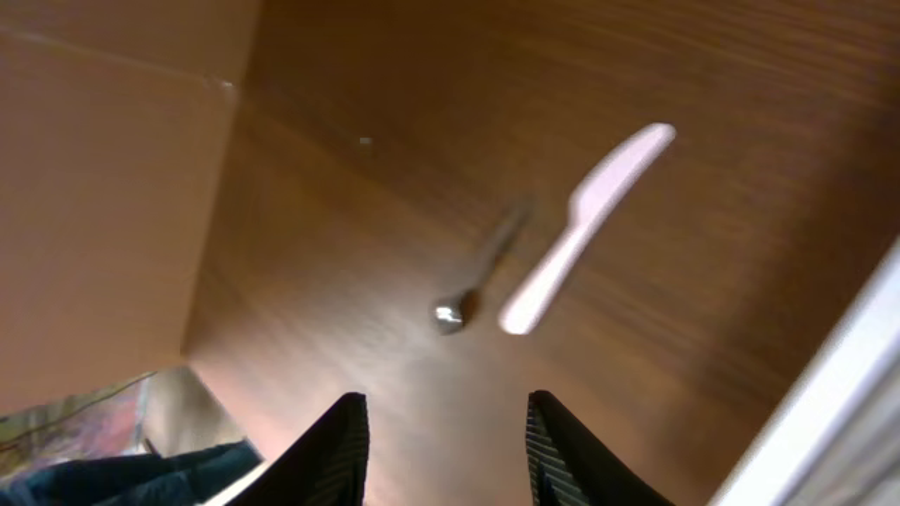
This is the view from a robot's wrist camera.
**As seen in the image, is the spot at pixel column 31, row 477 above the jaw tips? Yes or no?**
No.

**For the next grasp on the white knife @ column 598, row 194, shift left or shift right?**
Right, no doubt.

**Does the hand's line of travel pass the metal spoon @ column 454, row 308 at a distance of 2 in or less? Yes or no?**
no

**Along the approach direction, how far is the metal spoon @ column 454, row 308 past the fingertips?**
Roughly 244 mm.

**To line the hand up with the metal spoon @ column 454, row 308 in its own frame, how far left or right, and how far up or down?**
Aligning the claw with the metal spoon @ column 454, row 308 in the gripper's own frame takes 3 mm right and 131 mm down.

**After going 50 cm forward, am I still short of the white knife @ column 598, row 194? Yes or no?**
no

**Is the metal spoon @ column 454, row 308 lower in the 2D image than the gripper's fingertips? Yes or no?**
No.

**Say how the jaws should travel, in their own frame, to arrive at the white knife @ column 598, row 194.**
Go 98 mm right, 26 mm down and 219 mm forward.

